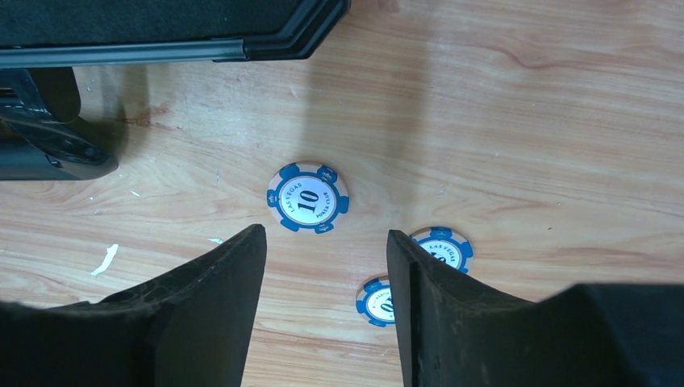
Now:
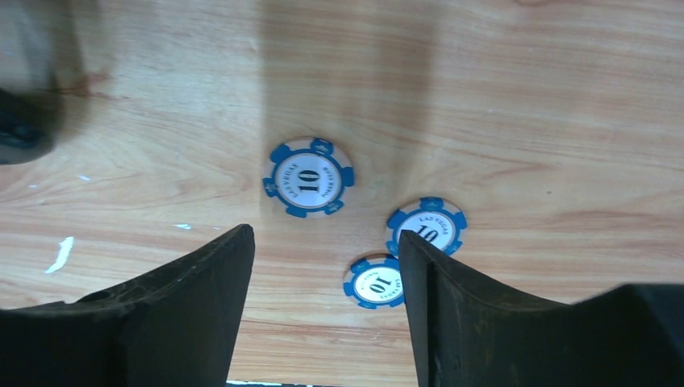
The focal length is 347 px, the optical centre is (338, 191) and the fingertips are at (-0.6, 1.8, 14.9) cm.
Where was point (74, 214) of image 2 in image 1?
[123, 224]
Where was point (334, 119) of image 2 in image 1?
[359, 155]
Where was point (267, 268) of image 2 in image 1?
[287, 283]
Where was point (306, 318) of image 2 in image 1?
[320, 332]
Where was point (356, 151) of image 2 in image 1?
[376, 183]
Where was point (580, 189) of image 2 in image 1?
[579, 227]
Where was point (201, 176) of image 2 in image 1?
[236, 197]
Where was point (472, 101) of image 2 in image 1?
[480, 145]
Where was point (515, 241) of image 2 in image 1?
[517, 271]
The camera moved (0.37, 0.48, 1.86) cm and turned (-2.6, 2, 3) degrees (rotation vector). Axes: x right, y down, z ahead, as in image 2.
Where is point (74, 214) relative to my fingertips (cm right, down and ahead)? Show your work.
In image 1: (123, 224)
Lens distortion: small
With the camera's turn undone = (123, 224) rotated by (2.6, -2, -3) degrees = (108, 220)
Disparity in x = 108 - 74 = 34 px
Pixels from centre = 108 - 338 = -230 px
Depth = (focal length * move right - pixels from centre * move ahead) / disparity = (347 * 0.37 - (-230) * 1.86) / 34 = (128.39 - (-427.8)) / 34 = 556.19 / 34 = 16.4 cm
Right of the camera = (x - centre x) * depth / focal length = (74 - 338) * 16.4 / 347 = -12.5 cm
Down from the camera = (y - centre y) * depth / focal length = (214 - 191) * 16.4 / 347 = 1.1 cm
From the fingertips = (right, down, depth) - fingertips = (-12.5, 1.1, 16.4) - (-0.6, 1.8, 14.9) = (-11.9, -0.7, 1.5) cm
Is that point where the fingertips would close? no
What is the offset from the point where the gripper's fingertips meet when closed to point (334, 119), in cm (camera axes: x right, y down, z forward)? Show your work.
In image 1: (359, 155)
Lens distortion: small
With the camera's turn undone = (359, 155) rotated by (2.6, -2, -3) degrees = (345, 138)
Disparity in y = 138 - 119 = 19 px
Pixels from centre = 138 - 191 = -53 px
Depth = (focal length * move down - pixels from centre * move ahead) / disparity = (347 * 0.48 - (-53) * 1.86) / 19 = (166.56 - (-98.58)) / 19 = 265.14 / 19 = 14.0 cm
Right of the camera = (x - centre x) * depth / focal length = (334 - 338) * 14.0 / 347 = -0.2 cm
Down from the camera = (y - centre y) * depth / focal length = (119 - 191) * 14.0 / 347 = -2.9 cm
From the fingertips = (right, down, depth) - fingertips = (-0.2, -2.9, 14.0) - (-0.6, 1.8, 14.9) = (0.4, -4.7, -0.9) cm
Is that point where the fingertips would close? no
